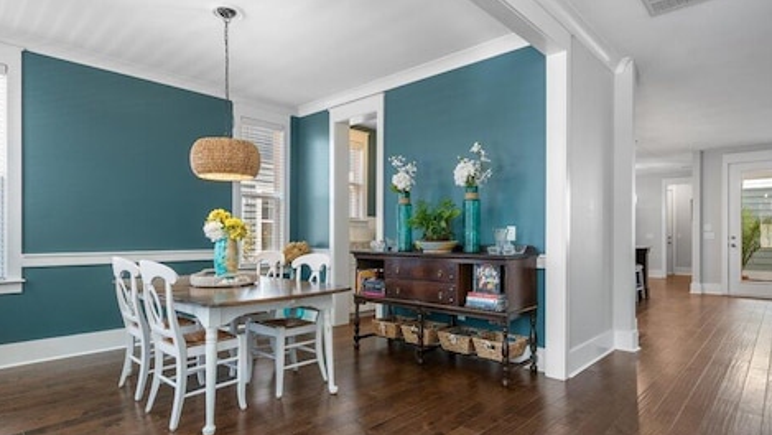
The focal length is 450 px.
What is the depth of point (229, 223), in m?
3.246
